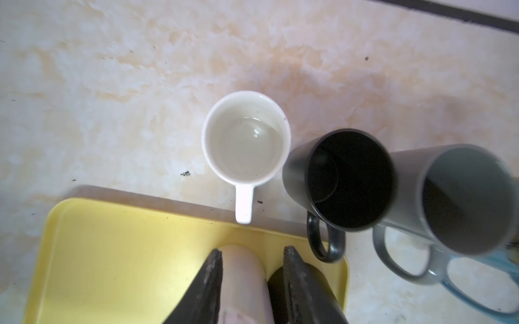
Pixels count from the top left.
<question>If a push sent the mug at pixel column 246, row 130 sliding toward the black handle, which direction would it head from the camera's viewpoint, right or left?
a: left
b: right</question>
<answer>b</answer>
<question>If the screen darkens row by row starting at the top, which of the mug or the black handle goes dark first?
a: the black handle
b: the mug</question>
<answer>b</answer>
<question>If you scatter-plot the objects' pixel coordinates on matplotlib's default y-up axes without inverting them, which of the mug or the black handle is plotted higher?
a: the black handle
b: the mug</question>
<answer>a</answer>
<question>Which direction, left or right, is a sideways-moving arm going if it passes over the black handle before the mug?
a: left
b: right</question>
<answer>a</answer>
